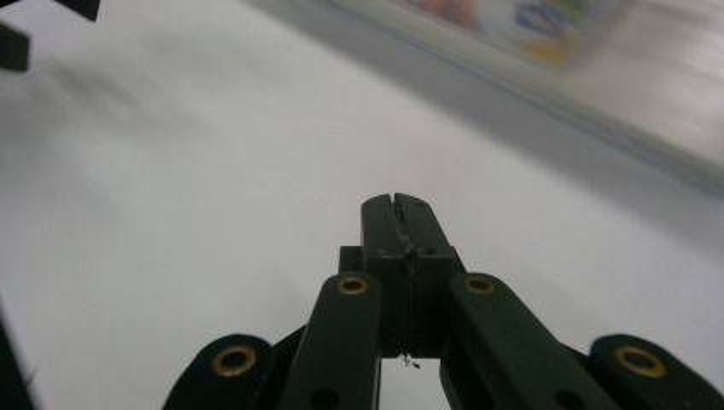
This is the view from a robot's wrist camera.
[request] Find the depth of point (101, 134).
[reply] 26.1 cm from the camera.
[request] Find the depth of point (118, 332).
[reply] 18.2 cm from the camera.
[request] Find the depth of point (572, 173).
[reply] 20.6 cm from the camera.
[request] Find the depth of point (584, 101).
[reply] 21.7 cm from the camera.
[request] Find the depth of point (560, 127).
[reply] 22.4 cm from the camera.
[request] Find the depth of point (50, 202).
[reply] 23.0 cm from the camera.
